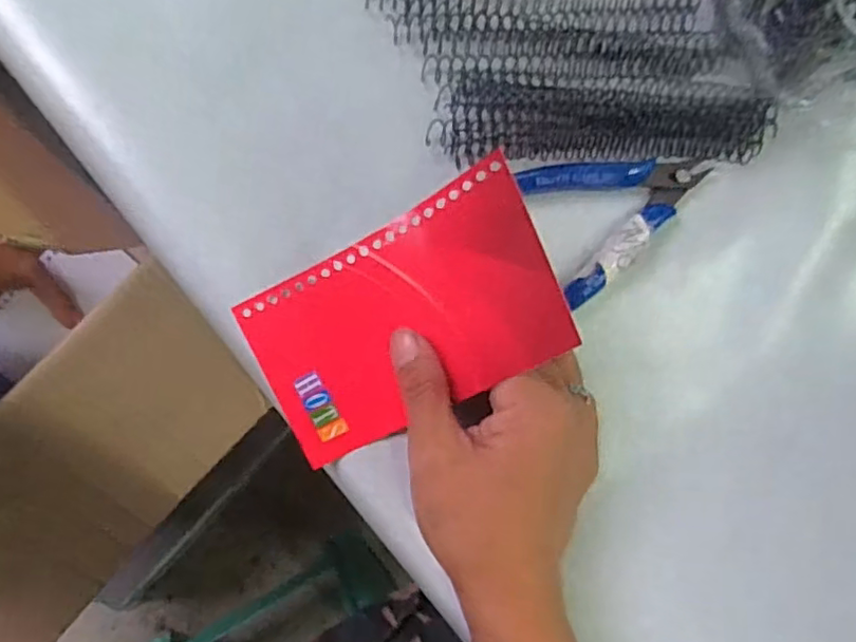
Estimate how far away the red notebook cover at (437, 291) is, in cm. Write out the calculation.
Edges: (267, 380), (543, 246)
Actual size ~ 12.5 cm
Size in pixels = sqrt((543 - 267)**2 + (380 - 246)**2) = 307 px
Focal length ~ 640 px
Depth = focal length * actual size / size in pixels = 640 * 12.5 / 307 = 26.1 cm
